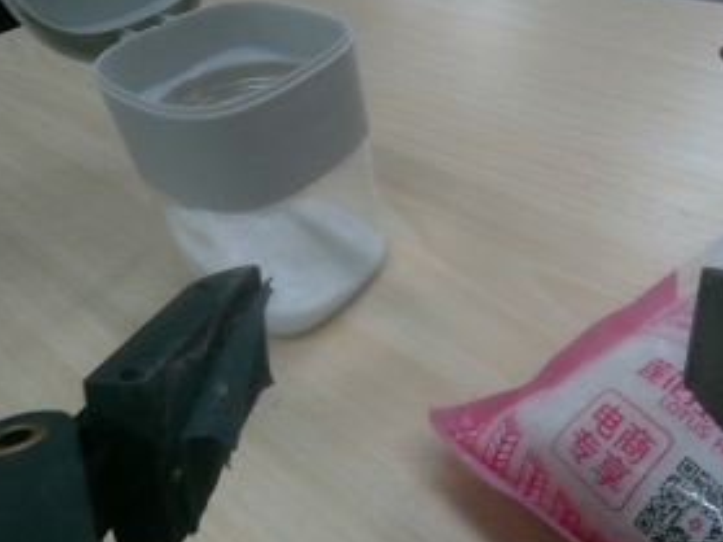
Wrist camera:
How far off is the bag located at x=654, y=452 from whoever took this picture? [cm] Answer: The bag located at x=654, y=452 appears at a camera distance of 13.0 centimeters.
From the camera's viewpoint, is pixel x=690, y=154 closer in than pixel x=110, y=151? Yes or no? Answer: yes
does pixel x=384, y=53 exceed 59 centimeters in distance from the camera
Yes or no? Answer: no
How far off is pixel x=397, y=149 from whoever took this picture? [cm] Answer: Looking through the camera, pixel x=397, y=149 is about 31.7 centimeters away.
